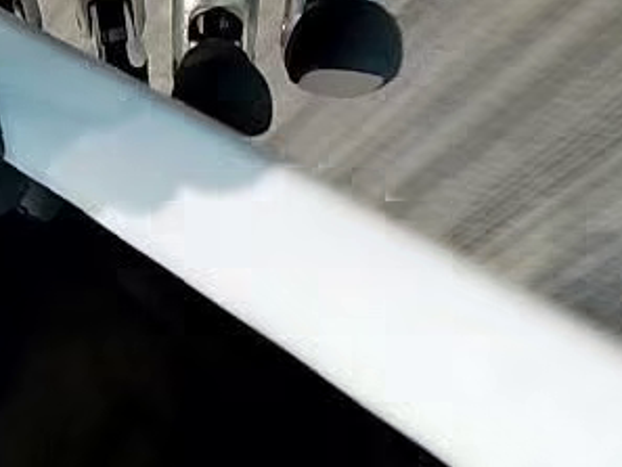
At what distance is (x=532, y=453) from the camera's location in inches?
3.08

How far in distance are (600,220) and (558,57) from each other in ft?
0.556

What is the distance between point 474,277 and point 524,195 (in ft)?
2.299

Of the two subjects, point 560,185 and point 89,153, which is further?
point 560,185

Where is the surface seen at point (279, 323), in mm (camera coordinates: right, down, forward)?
(-4, 11, 84)

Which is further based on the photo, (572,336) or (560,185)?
(560,185)

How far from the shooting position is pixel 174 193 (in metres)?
0.083

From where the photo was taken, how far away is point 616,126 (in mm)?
717

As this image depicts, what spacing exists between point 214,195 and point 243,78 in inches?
2.18

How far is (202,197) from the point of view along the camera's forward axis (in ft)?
0.271

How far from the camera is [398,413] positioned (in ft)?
0.265

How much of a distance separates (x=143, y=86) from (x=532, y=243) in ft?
2.310

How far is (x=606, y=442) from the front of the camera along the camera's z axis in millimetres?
78

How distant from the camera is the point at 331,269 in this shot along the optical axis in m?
0.081

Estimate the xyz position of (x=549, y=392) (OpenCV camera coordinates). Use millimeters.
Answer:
(24, 17, 79)

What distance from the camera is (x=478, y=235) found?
774mm

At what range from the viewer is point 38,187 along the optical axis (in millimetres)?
103

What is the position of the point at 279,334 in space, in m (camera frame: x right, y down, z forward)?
(-0.004, 0.013, 0.085)

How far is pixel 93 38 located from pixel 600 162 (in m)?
0.669

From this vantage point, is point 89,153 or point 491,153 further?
point 491,153

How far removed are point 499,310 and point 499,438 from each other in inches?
0.53
